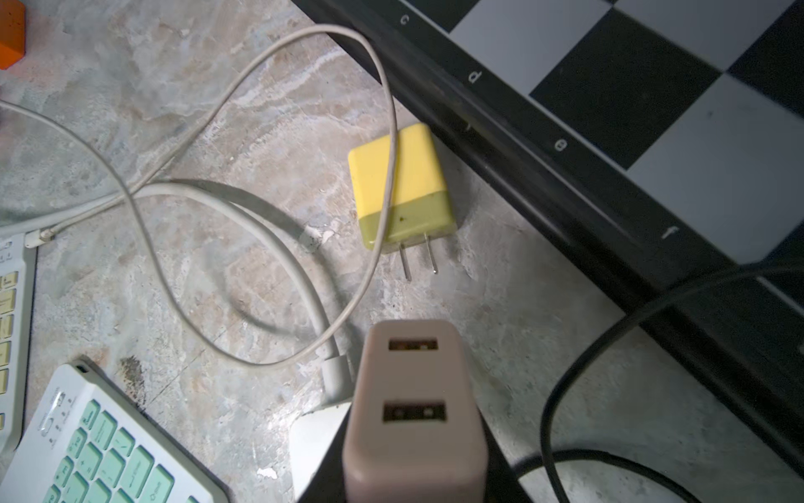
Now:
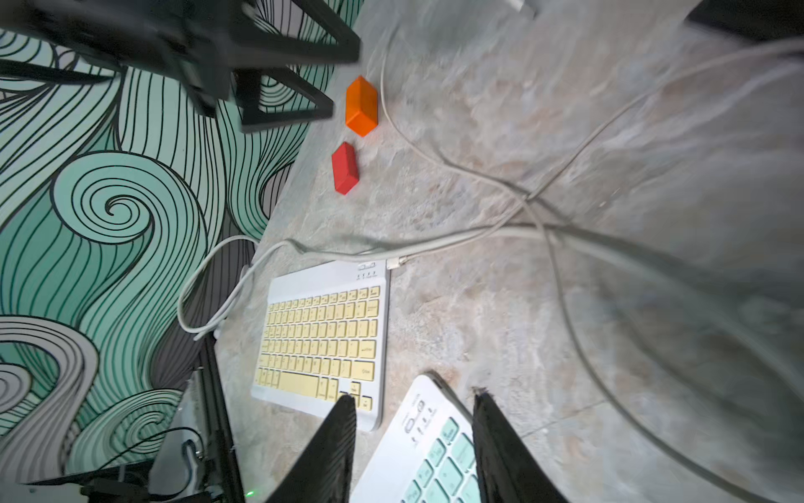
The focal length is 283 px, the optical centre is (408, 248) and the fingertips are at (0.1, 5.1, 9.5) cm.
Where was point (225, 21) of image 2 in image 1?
out of view
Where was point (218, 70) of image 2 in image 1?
out of view
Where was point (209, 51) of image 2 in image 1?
out of view
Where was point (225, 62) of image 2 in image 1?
out of view
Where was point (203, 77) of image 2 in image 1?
out of view
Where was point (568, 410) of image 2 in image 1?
[196, 352]
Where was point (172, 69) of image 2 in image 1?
out of view
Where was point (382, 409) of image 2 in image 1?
[23, 421]
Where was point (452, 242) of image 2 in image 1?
[97, 205]
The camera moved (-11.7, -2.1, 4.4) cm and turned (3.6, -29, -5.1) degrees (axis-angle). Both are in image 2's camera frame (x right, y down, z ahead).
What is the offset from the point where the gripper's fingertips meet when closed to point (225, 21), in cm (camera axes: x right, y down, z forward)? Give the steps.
Same point in image 1: out of view, so can't triangulate
Depth by eye ≈ 14.9 cm
Right of the camera ≈ -9.8 cm
Down from the camera ≈ -11.2 cm
From the fingertips = (right, down, depth) - fingertips = (-9.8, -11.2, 14.9) - (0.1, 5.1, 9.5) = (-9.9, -16.3, 5.4) cm
Between the fingers? no
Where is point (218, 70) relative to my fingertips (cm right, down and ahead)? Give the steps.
Same point in image 1: out of view, so can't triangulate
Depth by eye ≈ 16.4 cm
Right of the camera ≈ -11.1 cm
Down from the camera ≈ -9.7 cm
From the fingertips = (right, down, depth) - fingertips = (-11.1, -9.7, 16.4) - (0.1, 5.1, 9.5) = (-11.2, -14.8, 6.9) cm
Between the fingers? no
